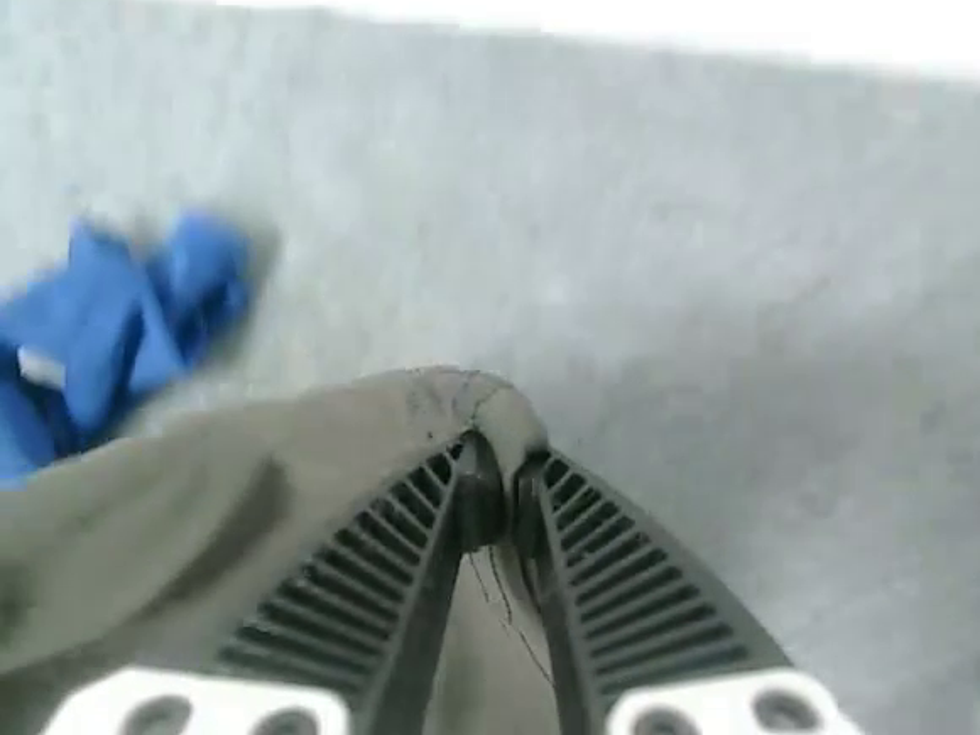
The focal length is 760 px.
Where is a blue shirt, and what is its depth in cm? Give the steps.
Position in the image: (110, 323)
Opposite edges: (52, 268), (152, 394)
Span in pixels = √((152 − 52)² + (394 − 268)²) = 161 px
Physical span ≈ 7.1 cm
Depth = focal length × physical span ÷ span in pixels = 760 × 7.1 ÷ 161 = 33.5 cm
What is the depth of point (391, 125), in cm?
38.0
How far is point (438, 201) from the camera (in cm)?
36.2
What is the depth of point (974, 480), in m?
0.288
